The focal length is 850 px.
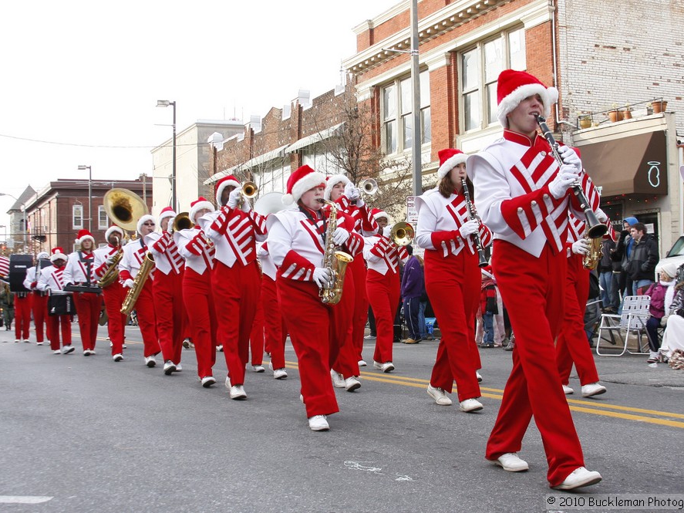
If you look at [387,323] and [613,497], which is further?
[387,323]

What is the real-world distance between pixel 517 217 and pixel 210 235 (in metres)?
4.91

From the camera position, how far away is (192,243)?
31.2 ft

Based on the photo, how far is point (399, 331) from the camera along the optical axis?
17.6 meters

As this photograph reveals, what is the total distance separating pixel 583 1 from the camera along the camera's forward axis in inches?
895

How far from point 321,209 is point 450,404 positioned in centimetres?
209

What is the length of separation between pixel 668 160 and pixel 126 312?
44.6ft

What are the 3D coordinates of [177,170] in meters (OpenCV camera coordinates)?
(-10.69, -5.57, 54.96)

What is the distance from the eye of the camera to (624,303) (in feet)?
44.0

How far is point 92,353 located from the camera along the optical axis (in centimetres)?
1539

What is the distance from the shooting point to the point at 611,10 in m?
23.4

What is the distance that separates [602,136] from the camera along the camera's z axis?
848 inches

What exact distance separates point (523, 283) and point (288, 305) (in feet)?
8.50

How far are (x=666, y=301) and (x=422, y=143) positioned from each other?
17318 mm

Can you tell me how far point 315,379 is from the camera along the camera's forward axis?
6.63 metres

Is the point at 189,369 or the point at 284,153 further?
the point at 284,153

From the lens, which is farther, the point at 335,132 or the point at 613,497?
the point at 335,132

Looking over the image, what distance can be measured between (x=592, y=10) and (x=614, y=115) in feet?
11.2

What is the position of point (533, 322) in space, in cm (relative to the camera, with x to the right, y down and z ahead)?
(103, 36, 457)

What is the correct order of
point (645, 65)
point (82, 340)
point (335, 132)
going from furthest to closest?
point (335, 132) > point (645, 65) > point (82, 340)

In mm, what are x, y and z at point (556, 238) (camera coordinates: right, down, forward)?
(1180, -98, 4668)

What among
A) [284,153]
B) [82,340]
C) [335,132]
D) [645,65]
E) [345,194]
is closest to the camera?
[345,194]

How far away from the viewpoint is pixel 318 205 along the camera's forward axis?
721cm
